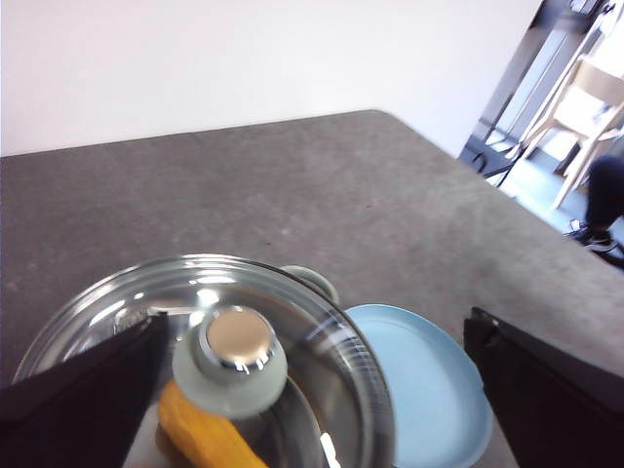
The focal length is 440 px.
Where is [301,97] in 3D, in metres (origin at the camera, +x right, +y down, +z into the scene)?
(-0.036, -0.283, 0.916)

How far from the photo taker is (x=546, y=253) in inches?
32.13

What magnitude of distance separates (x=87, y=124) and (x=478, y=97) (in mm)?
1225

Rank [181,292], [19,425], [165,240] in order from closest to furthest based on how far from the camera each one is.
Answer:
[19,425] < [181,292] < [165,240]

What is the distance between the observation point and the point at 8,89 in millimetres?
546

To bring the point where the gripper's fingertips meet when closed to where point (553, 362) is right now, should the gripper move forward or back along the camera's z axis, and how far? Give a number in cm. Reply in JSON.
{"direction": "back", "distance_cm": 2.7}

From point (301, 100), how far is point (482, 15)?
0.58 m

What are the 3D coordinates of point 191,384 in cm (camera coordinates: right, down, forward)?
(-7.7, 9.0, 26.7)

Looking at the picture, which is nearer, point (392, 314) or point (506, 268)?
point (392, 314)

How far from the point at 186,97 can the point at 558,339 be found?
0.69 metres

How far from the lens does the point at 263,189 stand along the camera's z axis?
0.71m

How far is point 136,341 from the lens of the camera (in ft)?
0.36

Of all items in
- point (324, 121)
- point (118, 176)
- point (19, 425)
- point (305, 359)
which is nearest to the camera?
point (19, 425)

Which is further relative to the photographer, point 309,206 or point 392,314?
point 309,206

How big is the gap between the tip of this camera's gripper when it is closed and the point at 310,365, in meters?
0.28

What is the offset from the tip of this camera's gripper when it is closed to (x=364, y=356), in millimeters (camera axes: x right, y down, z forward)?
(35, 69, 236)

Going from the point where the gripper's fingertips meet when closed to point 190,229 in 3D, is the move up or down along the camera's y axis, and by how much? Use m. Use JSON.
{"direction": "up", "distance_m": 0.036}

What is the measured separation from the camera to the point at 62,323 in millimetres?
304

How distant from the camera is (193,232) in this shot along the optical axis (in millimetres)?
595

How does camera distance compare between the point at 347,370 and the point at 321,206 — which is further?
the point at 321,206

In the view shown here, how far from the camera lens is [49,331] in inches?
11.66

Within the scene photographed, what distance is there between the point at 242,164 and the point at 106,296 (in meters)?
0.46

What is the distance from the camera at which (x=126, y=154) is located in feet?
2.23

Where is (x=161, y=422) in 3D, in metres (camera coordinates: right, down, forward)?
(-0.126, 0.150, 0.355)

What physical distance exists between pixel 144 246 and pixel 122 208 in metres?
0.08

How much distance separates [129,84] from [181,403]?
1.633 ft

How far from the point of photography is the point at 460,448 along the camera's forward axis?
1.483 ft
